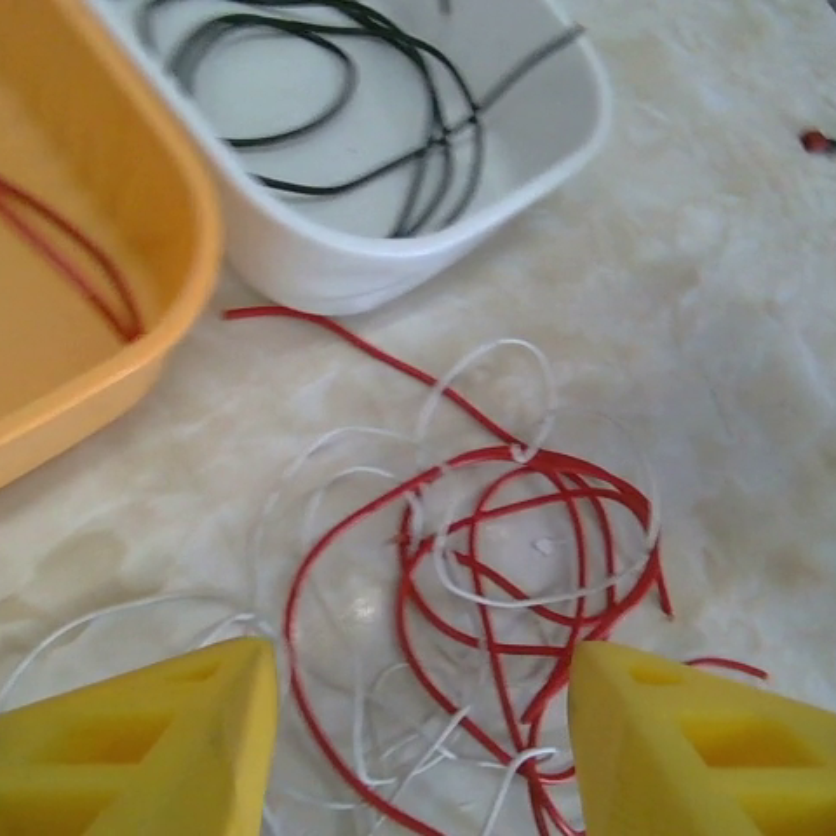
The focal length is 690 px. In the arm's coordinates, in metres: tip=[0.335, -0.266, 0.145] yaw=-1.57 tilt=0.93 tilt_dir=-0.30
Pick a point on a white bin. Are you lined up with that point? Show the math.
White bin: pixel (396, 262)
Going straight down, the gripper lands at: (262, 699)
Offset right in the picture ≈ 0.016 m
Offset up in the picture ≈ 0.118 m
Picture right, in the arm's axes = (cos(yaw), sin(yaw)) = (cos(-1.57), sin(-1.57)) = (0.001, -1.000)
Picture up, in the arm's axes = (-sin(yaw), cos(yaw)) = (1.000, 0.001)
Move = offset right × picture right + offset up × picture up = 0.016 × (0.001, -1.000) + 0.118 × (1.000, 0.001) = (0.118, -0.016) m
Target = tip + move = (0.335, -0.266) + (0.118, -0.016) = (0.453, -0.282) m
Distance to move = √(0.118² + (-0.016)²) = 0.119 m
Lined up (within 0.02 m)? 0.119 ≥ 0.02, so no
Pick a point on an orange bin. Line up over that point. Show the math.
Orange bin: pixel (195, 225)
Going straight down, the gripper lands at: (262, 699)
Offset right in the picture ≈ -0.041 m
Offset up in the picture ≈ 0.112 m
Picture right, in the arm's axes = (cos(yaw), sin(yaw)) = (cos(-1.57), sin(-1.57)) = (0.001, -1.000)
Picture up, in the arm's axes = (-sin(yaw), cos(yaw)) = (1.000, 0.001)
Move = offset right × picture right + offset up × picture up = -0.041 × (0.001, -1.000) + 0.112 × (1.000, 0.001) = (0.112, 0.041) m
Target = tip + move = (0.335, -0.266) + (0.112, 0.041) = (0.447, -0.225) m
Distance to move = √(0.112² + 0.041²) = 0.119 m
Lined up before moving (within 0.02 m)? 0.119 ≥ 0.02, so no
